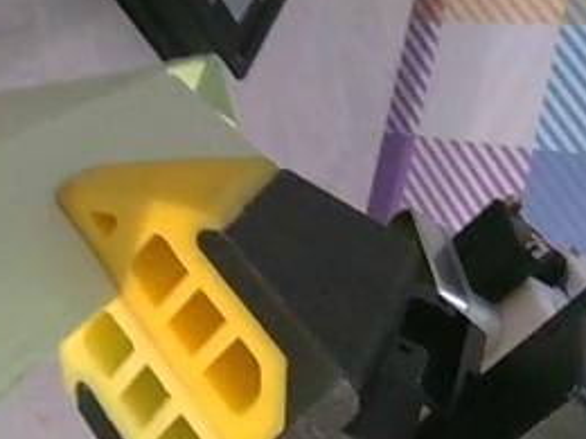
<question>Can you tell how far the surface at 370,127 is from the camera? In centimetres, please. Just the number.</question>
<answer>60.7</answer>
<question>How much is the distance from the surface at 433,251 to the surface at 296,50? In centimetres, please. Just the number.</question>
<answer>31.4</answer>
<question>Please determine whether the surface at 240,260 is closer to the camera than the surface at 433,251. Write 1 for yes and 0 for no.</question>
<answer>1</answer>
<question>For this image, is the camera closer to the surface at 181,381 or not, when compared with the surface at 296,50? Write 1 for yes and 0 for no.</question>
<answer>1</answer>
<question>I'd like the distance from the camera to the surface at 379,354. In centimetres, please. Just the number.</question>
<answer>14.6</answer>
